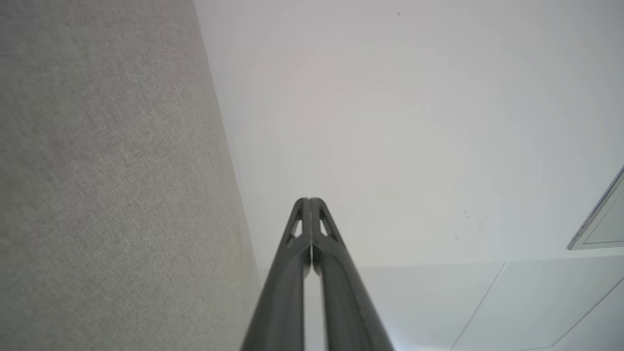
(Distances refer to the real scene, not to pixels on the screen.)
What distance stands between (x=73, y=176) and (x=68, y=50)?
0.078m

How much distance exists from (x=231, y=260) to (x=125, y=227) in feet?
0.696

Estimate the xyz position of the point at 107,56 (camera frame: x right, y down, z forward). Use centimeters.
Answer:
(-14.7, -8.1, 16.7)

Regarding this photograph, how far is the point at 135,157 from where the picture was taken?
18.9 centimetres

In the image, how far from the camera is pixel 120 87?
0.583ft

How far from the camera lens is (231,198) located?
0.380 metres

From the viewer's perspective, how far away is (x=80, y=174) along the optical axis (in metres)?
0.144

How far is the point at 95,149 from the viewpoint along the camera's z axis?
0.155 meters

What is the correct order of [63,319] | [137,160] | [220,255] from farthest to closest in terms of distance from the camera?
[220,255]
[137,160]
[63,319]

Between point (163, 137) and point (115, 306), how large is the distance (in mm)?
141

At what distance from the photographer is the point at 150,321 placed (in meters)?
0.191

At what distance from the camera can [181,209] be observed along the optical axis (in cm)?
24.1

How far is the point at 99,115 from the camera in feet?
0.521

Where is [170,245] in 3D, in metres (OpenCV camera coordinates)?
(-0.130, 0.072, 0.221)

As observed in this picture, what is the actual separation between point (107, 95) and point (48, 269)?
11.7 cm

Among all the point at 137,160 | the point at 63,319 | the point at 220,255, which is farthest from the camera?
the point at 220,255

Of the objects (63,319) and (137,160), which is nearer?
(63,319)

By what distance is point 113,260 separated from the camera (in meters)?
0.163

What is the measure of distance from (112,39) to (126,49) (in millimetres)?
13

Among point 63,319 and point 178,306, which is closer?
point 63,319

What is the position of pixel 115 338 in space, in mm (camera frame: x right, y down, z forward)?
(-137, 120, 160)
